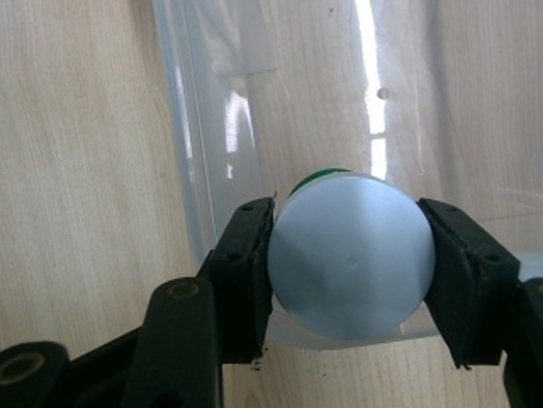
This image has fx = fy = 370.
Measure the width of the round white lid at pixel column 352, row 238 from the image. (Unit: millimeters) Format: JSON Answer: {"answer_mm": 39}
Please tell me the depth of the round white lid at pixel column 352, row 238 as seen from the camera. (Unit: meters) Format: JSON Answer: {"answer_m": 0.086}
